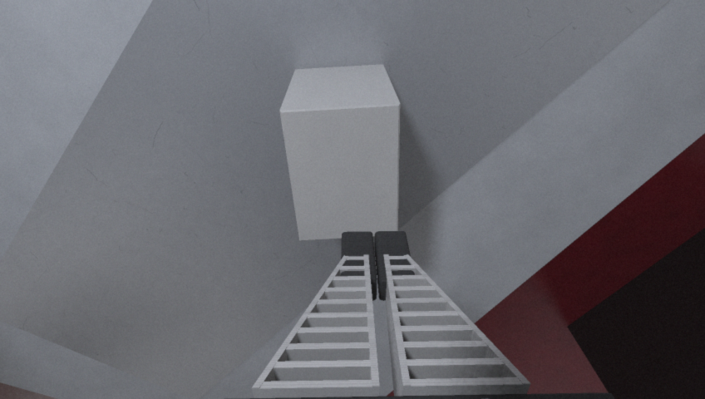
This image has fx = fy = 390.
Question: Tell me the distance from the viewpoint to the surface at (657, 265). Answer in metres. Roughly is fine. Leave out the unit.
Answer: 1.49

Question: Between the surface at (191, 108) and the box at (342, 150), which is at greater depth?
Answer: surface at (191, 108)

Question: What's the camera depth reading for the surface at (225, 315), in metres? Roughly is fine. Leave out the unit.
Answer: 0.35

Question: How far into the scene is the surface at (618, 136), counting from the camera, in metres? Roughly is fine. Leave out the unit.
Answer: 0.27

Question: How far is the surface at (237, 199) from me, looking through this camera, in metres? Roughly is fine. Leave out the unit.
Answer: 0.29

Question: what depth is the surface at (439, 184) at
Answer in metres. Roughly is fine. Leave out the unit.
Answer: 0.29

